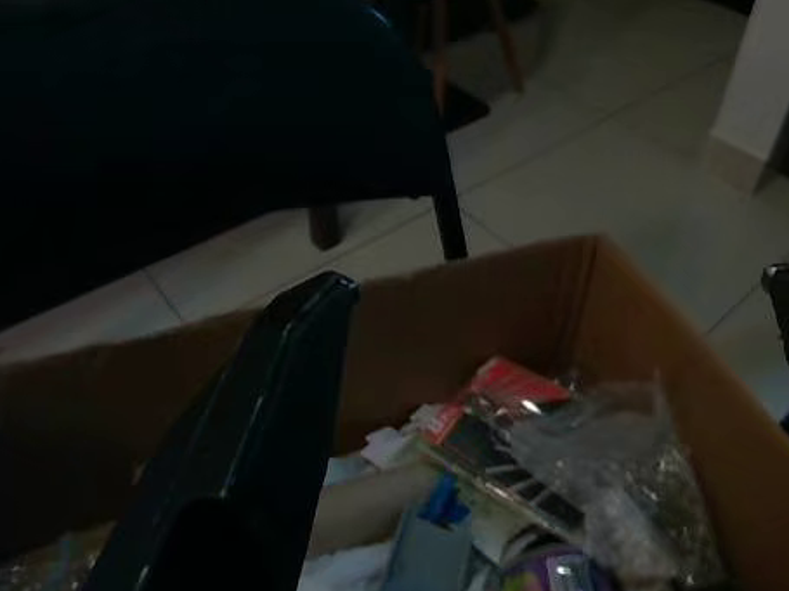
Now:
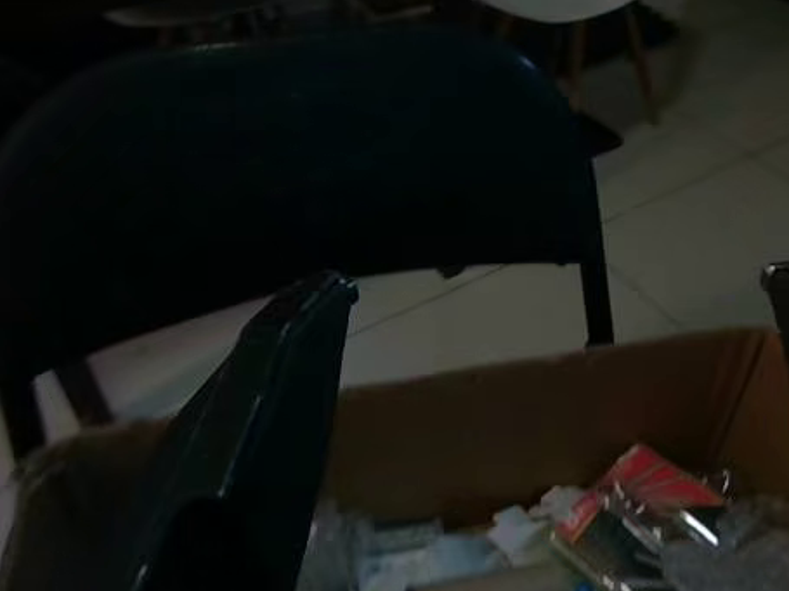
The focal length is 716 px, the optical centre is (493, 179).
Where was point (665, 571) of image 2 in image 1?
[517, 455]
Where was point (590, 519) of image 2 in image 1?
[453, 422]
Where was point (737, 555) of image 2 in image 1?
[581, 431]
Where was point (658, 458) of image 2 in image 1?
[514, 366]
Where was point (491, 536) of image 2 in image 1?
[365, 453]
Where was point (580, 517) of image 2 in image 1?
[444, 422]
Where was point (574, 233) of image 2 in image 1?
[427, 170]
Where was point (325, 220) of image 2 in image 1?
[178, 167]
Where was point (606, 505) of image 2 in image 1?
[467, 410]
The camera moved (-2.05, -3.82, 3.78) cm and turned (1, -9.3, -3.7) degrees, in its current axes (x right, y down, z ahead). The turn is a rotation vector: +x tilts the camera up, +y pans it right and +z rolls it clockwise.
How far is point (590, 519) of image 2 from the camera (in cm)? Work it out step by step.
In image 1: (453, 422)
Lens distortion: small
With the camera's turn undone = (453, 422) rotated by (-1, 9.3, 3.7) degrees = (553, 437)
Disparity in y = 437 - 519 = -82 px
Pixels from centre = 437 - 179 = 258 px
Depth = (focal length * move down - pixels from centre * move ahead) / disparity = (716 * (-3.82) - 258 * 3.78) / (-82) = (-2735.12 - 975.24) / (-82) = -3710.36 / (-82) = 45.2 cm
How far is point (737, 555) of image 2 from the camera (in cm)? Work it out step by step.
In image 1: (581, 431)
Lens distortion: small
With the camera's turn undone = (581, 431) rotated by (-1, 9.3, 3.7) degrees = (686, 463)
Disparity in y = 463 - 555 = -92 px
Pixels from centre = 463 - 179 = 284 px
Depth = (focal length * move down - pixels from centre * move ahead) / disparity = (716 * (-3.82) - 284 * 3.78) / (-92) = (-2735.12 - 1073.52) / (-92) = -3808.64 / (-92) = 41.4 cm
